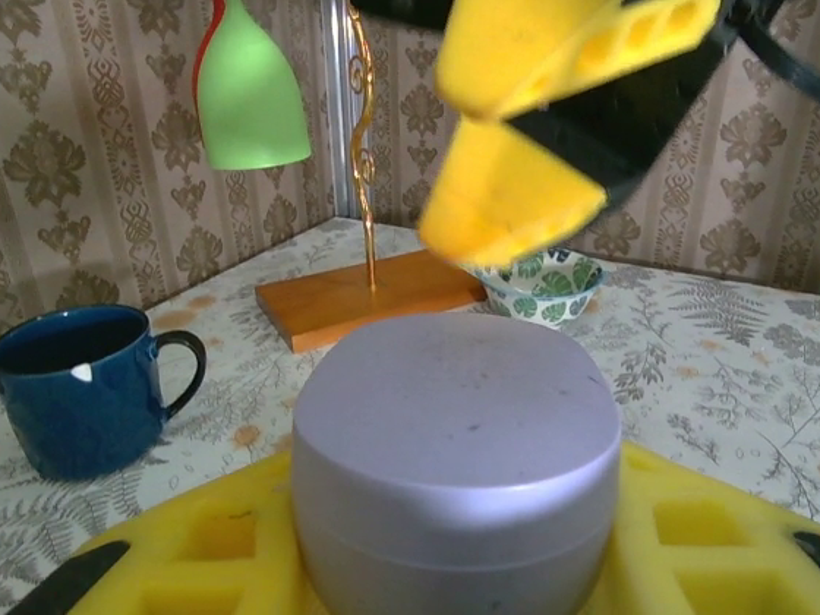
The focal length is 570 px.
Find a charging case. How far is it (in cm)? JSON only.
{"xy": [457, 463], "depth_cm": 5.5}
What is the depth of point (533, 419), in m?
0.063
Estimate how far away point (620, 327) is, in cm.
55.6
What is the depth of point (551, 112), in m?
0.201
